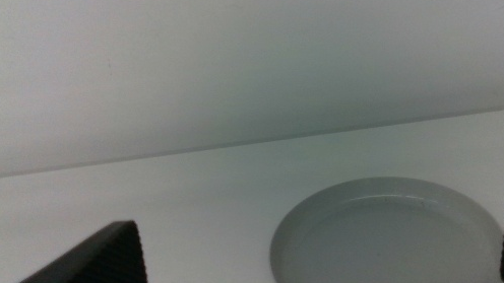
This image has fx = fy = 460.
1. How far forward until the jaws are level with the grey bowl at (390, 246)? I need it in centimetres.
24.4
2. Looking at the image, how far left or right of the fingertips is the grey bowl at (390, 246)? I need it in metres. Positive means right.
0.067
